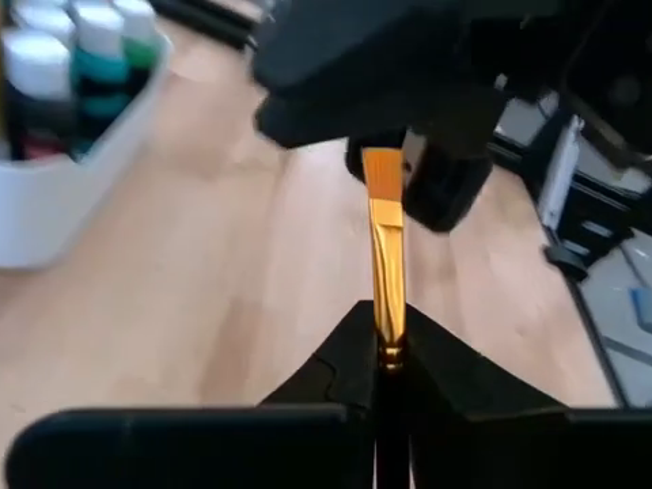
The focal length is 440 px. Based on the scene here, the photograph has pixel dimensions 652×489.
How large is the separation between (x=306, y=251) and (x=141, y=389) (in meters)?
0.16

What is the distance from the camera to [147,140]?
373mm

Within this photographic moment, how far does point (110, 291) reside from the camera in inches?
10.48

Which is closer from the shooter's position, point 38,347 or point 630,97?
point 630,97

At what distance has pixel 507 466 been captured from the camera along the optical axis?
0.04 meters

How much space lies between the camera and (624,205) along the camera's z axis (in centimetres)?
66.2

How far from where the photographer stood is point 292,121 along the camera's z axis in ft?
0.34

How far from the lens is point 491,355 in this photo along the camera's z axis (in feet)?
1.15

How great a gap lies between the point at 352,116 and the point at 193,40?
0.49 m

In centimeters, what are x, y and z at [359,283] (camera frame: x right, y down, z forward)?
(2.7, 3.1, 35.2)

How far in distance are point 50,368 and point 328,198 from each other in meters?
0.26

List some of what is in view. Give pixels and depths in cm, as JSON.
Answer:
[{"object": "gold ferrule", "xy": [385, 333], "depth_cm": 8.9}, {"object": "thin paintbrush", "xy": [385, 258], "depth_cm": 9.4}]

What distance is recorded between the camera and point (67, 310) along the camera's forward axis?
248 mm

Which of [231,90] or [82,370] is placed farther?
[231,90]

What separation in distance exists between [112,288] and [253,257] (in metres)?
0.10

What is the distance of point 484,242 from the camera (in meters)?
0.47

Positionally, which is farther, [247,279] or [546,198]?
[546,198]

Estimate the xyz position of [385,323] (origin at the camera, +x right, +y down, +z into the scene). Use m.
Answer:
(0.012, 0.016, 0.089)
